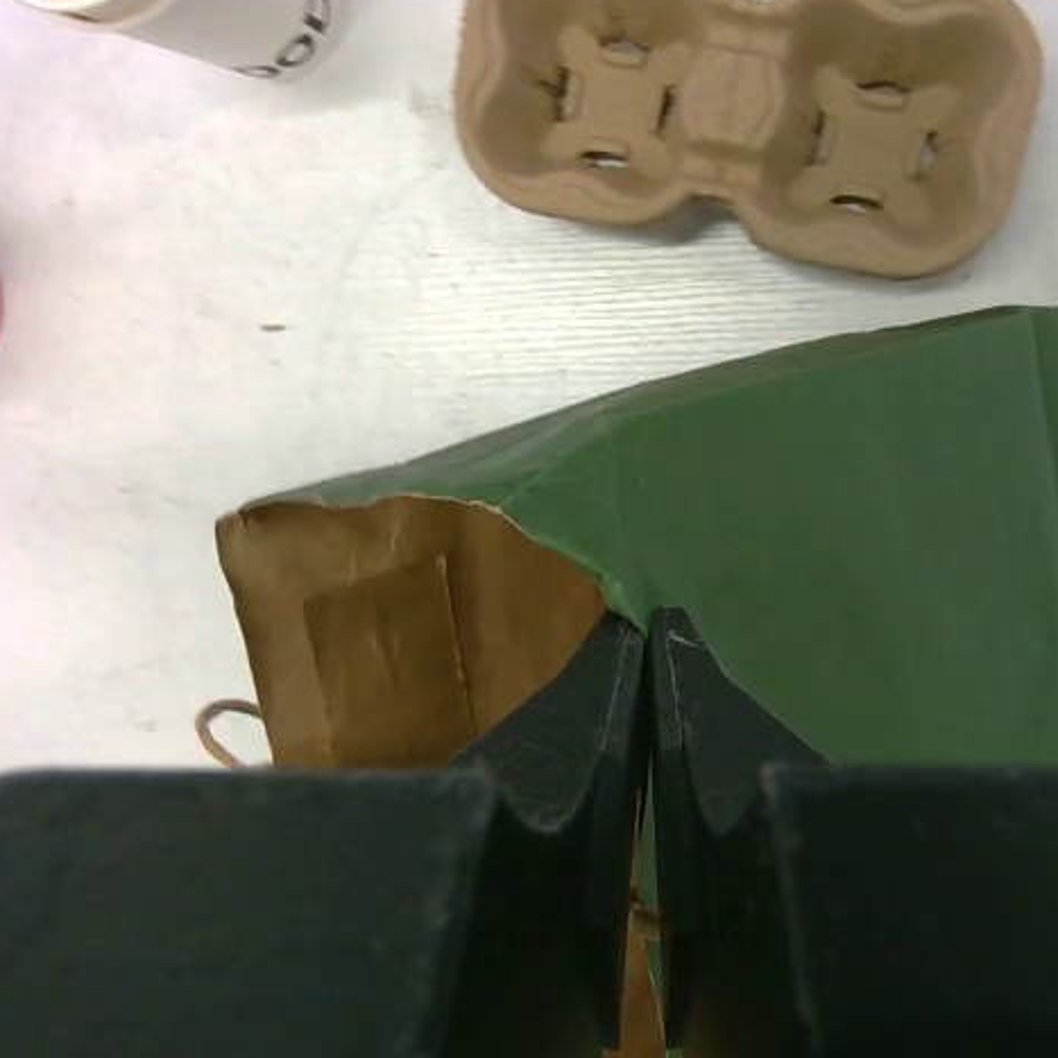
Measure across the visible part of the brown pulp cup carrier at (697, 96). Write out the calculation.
True size: about 21.2 cm
Edge pixels: (461, 67), (1027, 138)
Size in the image = sqrt((1027 - 461)^2 + (138 - 67)^2) = 570 px
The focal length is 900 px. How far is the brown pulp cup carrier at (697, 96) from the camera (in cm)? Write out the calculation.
Depth = focal length * true size / size in the image = 900 * 21.2 / 570 = 33.5 cm
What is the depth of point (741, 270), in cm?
39.1
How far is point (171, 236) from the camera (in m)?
0.43
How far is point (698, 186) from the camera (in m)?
0.34
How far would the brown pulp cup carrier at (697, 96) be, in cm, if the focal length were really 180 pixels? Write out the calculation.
Depth = focal length * true size / size in the image = 180 * 21.2 / 570 = 6.7 cm
